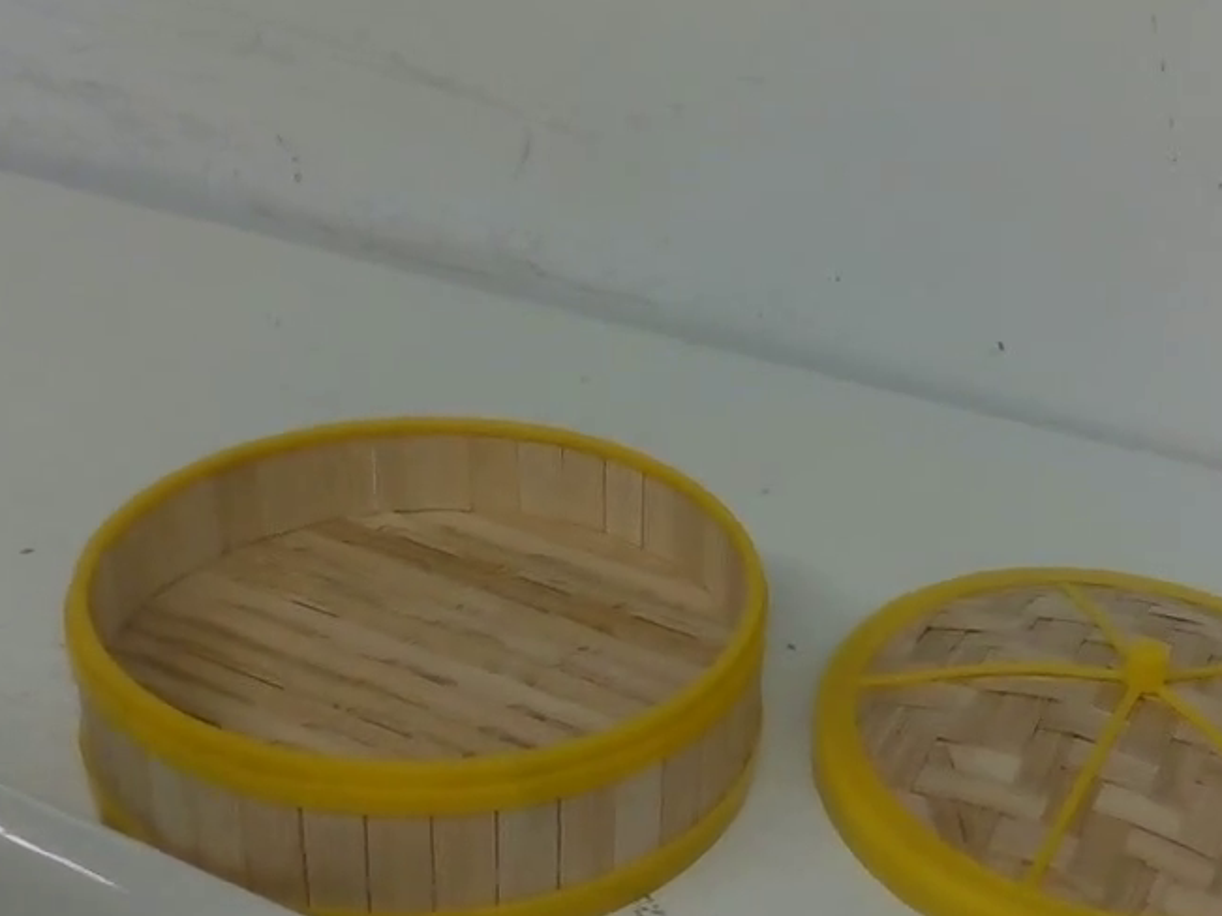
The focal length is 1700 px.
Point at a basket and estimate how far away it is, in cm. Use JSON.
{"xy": [423, 612], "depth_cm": 60.9}
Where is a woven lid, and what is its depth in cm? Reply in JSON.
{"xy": [1114, 763], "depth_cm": 55.5}
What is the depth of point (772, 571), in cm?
70.0
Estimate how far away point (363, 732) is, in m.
0.55
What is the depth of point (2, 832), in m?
0.51
